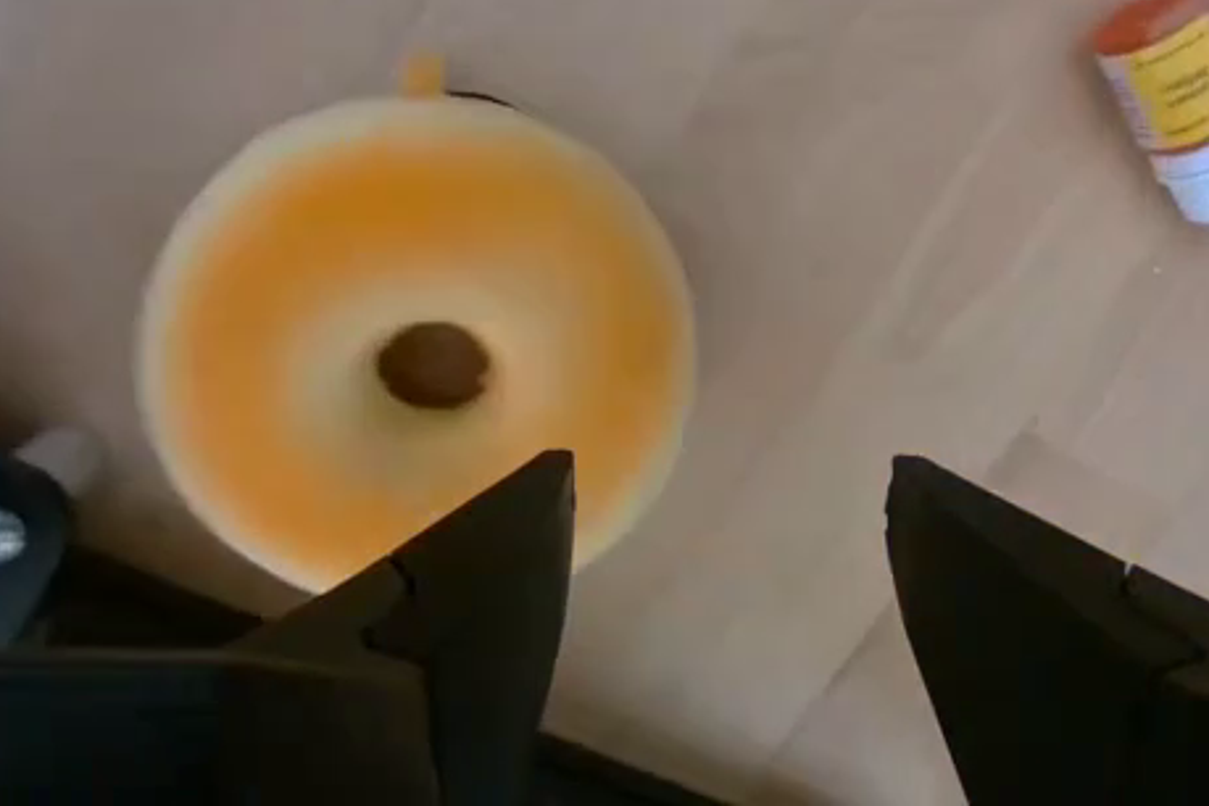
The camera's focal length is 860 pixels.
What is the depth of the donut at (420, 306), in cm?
13.2
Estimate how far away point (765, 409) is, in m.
0.170
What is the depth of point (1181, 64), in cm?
15.1
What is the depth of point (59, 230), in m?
0.138
